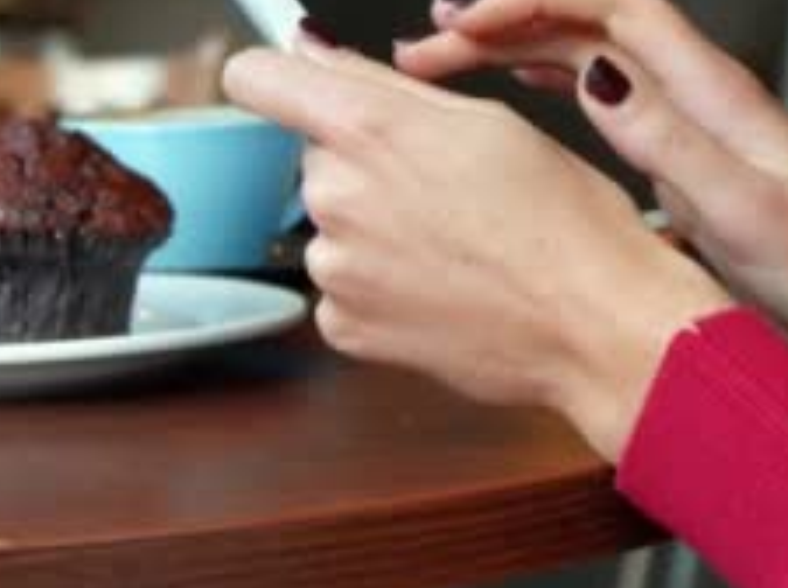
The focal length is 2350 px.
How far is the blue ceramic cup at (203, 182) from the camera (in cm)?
128.5
